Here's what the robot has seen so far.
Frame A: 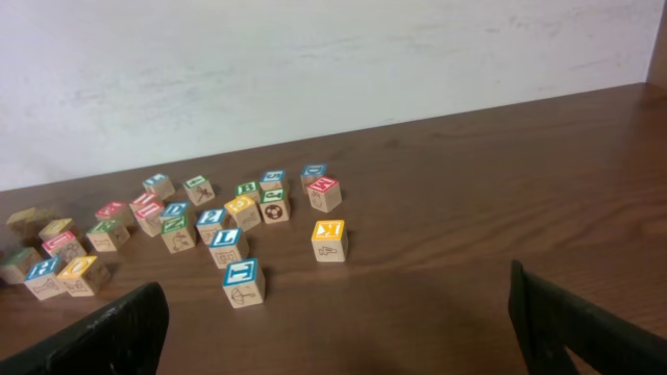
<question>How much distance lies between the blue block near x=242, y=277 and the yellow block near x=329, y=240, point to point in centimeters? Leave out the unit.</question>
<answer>8.7</answer>
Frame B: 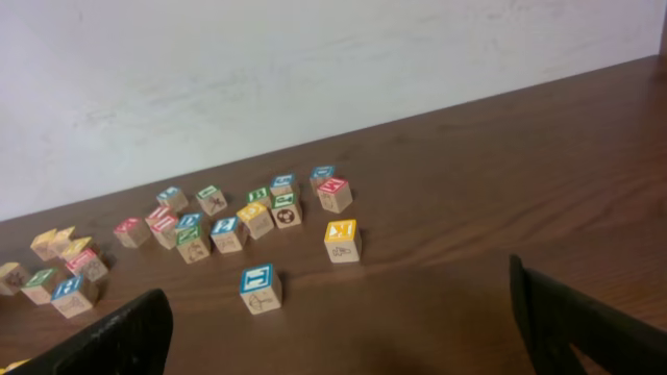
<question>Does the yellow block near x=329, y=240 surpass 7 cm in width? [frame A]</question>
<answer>No</answer>
